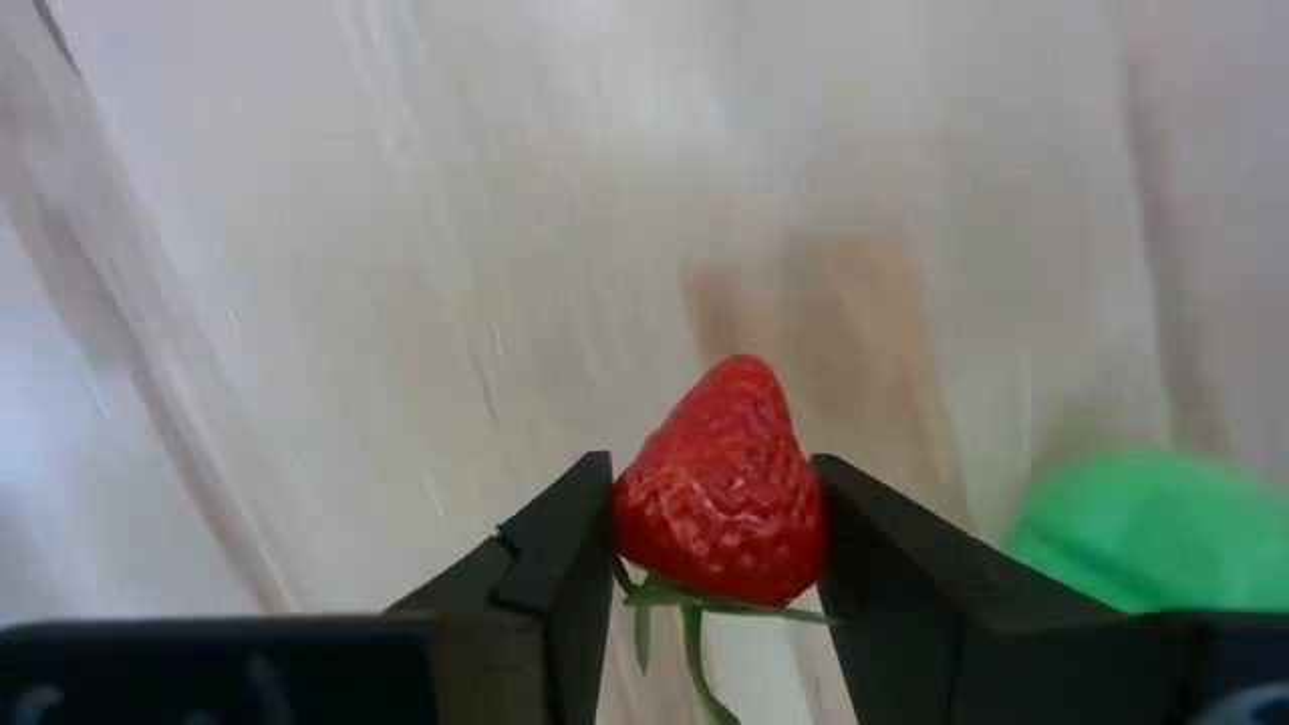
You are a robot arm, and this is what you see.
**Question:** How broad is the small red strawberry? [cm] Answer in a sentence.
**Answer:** The span of the small red strawberry from edge to edge is 3.0 centimetres.

